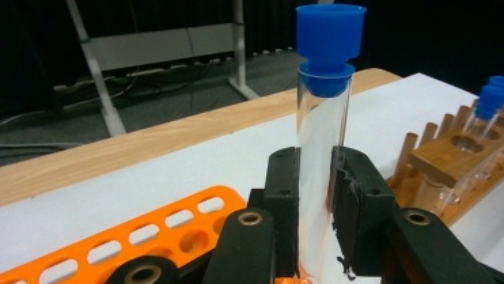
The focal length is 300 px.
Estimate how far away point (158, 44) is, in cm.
150.1
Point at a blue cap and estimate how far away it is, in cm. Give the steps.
Pixel: (492, 97)
Edge pixels: (478, 97), (501, 108)
Size in the image = √((501 - 478)² + (108 - 97)²) = 25 px
Actual size ≈ 1.6 cm
Depth = focal length × actual size / size in the image = 300 × 1.6 / 25 = 19.2 cm
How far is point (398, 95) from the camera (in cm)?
47.5
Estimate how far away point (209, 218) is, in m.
0.194
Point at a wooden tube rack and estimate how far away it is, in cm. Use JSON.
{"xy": [436, 159], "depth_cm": 19.6}
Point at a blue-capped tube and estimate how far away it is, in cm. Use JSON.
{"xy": [330, 23], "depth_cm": 5.6}
